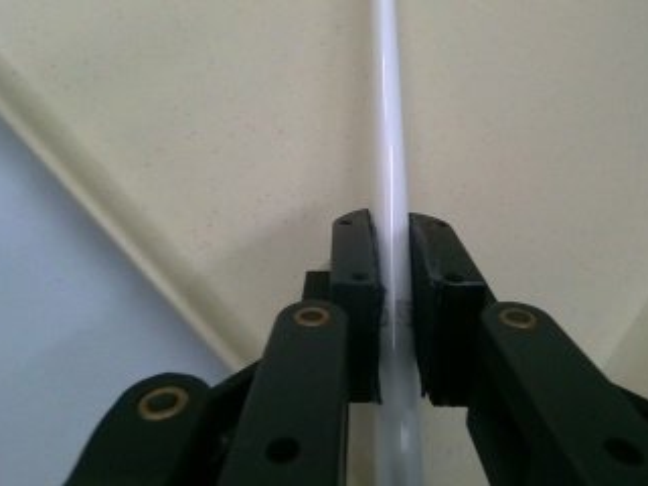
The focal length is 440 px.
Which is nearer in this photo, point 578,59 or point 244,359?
point 244,359

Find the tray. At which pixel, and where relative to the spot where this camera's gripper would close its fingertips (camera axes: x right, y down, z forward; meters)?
(572,130), offset (0.065, -0.038, 0.027)

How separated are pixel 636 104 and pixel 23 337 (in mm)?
193

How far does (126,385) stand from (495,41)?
0.478 feet

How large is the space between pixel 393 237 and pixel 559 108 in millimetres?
87

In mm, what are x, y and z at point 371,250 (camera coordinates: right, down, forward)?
(9, 1, 86)

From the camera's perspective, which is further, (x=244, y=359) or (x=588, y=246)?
(x=588, y=246)

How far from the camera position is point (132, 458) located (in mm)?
50

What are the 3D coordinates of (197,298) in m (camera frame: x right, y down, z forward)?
(-0.029, 0.013, 0.102)

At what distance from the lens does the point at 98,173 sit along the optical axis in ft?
0.344

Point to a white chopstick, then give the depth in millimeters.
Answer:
(387, 152), 112 millimeters

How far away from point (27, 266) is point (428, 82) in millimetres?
116

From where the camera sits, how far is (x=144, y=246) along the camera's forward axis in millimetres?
103

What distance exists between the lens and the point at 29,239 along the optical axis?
0.103 metres

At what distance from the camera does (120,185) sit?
105mm

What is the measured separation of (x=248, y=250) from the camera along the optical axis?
0.358 feet

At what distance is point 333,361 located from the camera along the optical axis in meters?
0.061

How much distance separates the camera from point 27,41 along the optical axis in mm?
111

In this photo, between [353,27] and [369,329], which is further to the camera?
[353,27]
